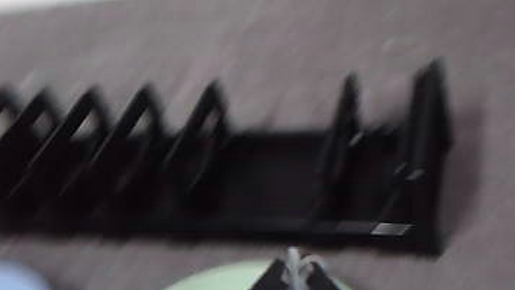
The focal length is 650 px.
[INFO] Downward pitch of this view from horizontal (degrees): 38 degrees
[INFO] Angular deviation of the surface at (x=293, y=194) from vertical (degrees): 88 degrees
